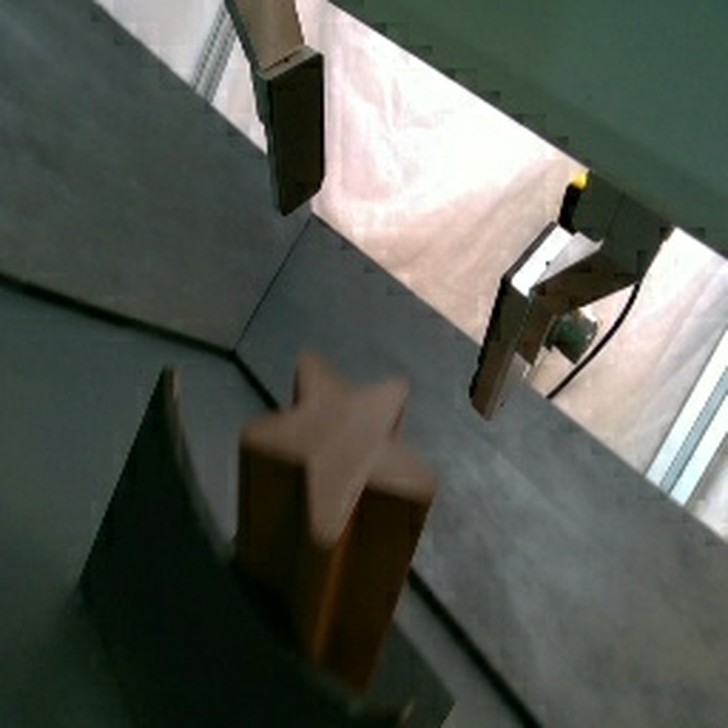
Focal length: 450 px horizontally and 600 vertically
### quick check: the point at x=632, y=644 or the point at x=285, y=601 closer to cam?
the point at x=285, y=601

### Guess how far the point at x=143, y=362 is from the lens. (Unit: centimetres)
34.7 centimetres

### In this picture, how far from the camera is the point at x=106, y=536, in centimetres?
16.8 centimetres

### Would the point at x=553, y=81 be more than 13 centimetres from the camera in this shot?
no

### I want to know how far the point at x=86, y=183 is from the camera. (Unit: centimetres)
35.1 centimetres

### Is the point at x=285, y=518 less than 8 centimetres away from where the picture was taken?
no

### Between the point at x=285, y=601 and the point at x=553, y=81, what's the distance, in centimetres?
12.4 centimetres

